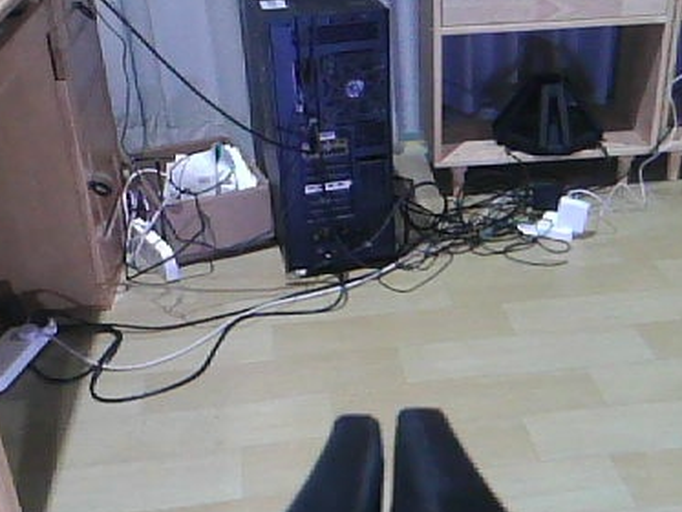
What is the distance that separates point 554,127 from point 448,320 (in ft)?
2.339

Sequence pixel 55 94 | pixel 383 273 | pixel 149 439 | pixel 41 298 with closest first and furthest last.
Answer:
pixel 149 439 → pixel 55 94 → pixel 41 298 → pixel 383 273

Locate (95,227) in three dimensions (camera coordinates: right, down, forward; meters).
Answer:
(-0.502, -0.058, 1.889)

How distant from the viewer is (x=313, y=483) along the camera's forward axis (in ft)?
0.309

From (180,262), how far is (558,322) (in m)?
0.870

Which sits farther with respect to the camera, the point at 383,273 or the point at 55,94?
the point at 383,273

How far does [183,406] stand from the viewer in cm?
164.1

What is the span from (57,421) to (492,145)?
130.5 cm

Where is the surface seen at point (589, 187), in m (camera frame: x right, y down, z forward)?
(0.667, -0.183, 2.387)

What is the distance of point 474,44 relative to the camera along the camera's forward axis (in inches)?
99.11

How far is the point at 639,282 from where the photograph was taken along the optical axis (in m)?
1.940

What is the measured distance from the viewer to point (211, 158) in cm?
216.8

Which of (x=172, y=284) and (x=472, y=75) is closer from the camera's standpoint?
(x=172, y=284)

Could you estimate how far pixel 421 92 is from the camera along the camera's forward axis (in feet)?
8.211

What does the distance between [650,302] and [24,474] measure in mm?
1242

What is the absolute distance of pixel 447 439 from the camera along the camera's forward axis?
0.104 m

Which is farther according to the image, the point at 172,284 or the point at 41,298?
the point at 172,284

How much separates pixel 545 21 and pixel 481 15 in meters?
0.157

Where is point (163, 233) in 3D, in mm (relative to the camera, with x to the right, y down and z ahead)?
(-404, -52, 2087)

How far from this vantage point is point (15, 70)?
138.5 cm

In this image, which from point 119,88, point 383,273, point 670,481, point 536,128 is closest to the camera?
point 670,481

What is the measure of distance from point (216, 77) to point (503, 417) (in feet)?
4.592

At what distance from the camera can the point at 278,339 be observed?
1.824 m
